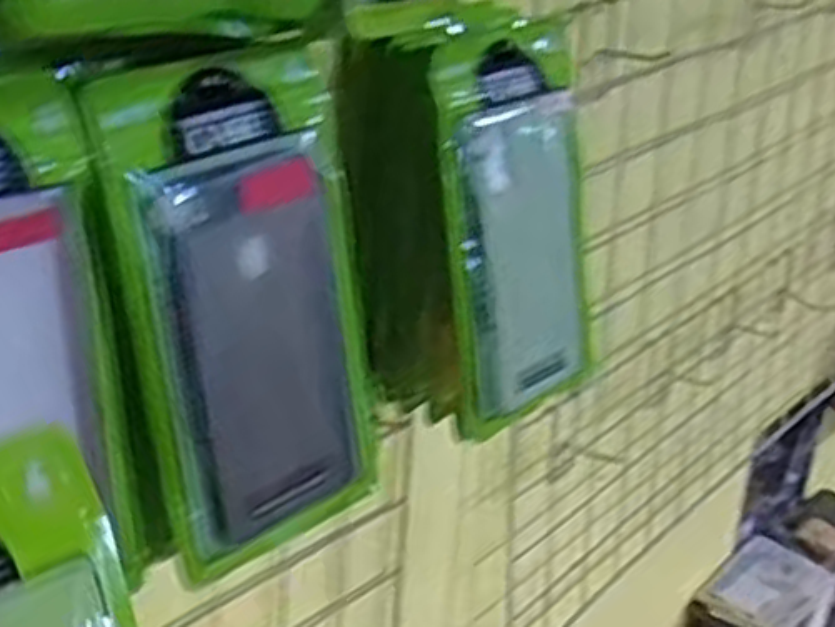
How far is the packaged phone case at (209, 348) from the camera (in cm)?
48.6
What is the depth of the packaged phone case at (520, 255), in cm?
62.7
